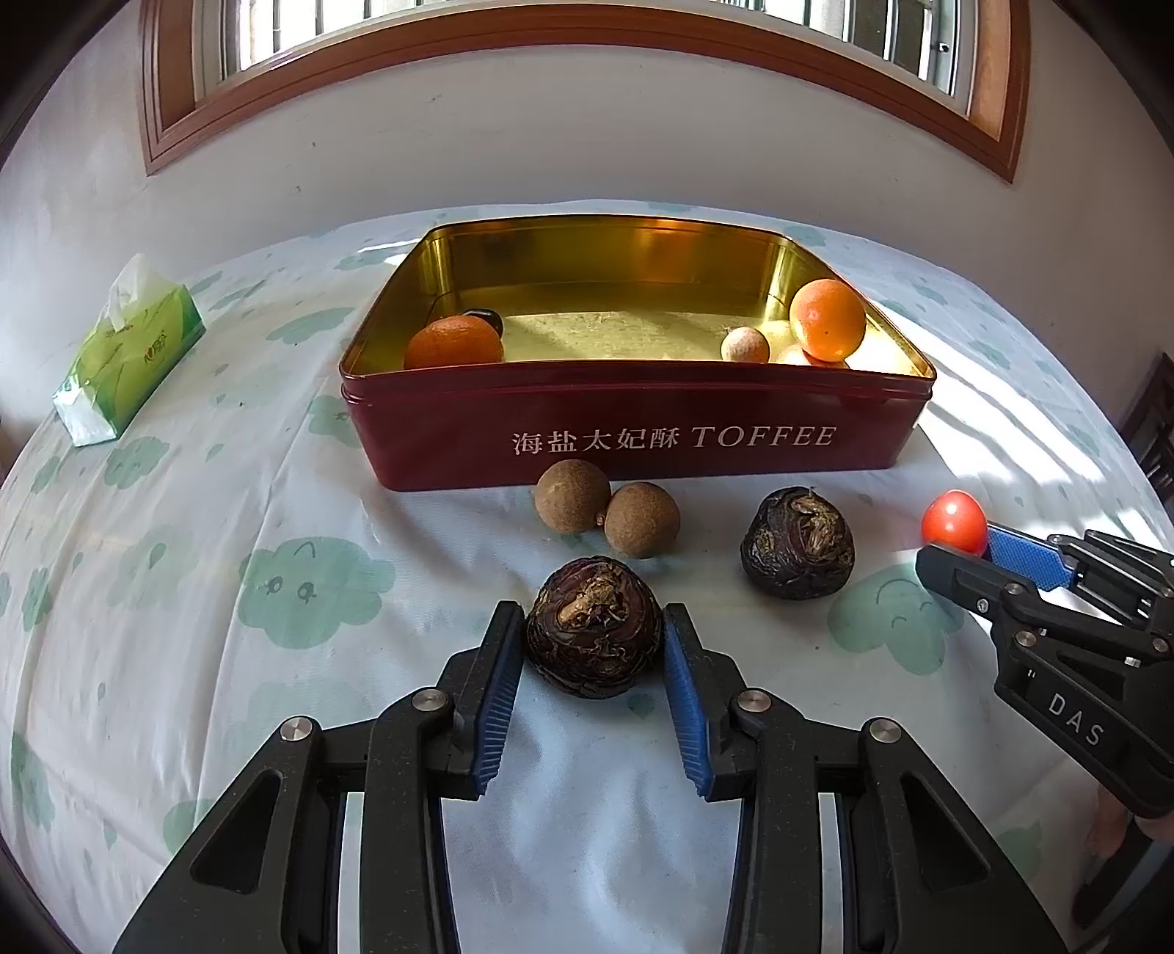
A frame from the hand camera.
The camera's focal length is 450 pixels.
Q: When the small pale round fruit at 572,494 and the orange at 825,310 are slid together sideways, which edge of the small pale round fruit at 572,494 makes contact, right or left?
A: right
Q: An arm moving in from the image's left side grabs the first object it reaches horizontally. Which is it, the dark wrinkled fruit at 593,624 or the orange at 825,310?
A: the dark wrinkled fruit
